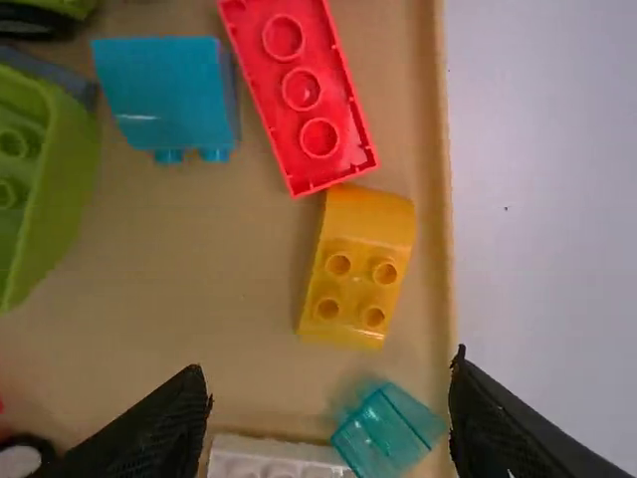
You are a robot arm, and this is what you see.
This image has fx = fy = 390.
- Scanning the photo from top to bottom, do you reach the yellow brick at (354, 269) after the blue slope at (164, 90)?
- Yes.
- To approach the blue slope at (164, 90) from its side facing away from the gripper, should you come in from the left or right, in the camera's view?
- Left.
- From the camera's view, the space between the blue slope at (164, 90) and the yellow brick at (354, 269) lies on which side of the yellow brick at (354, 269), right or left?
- Left.
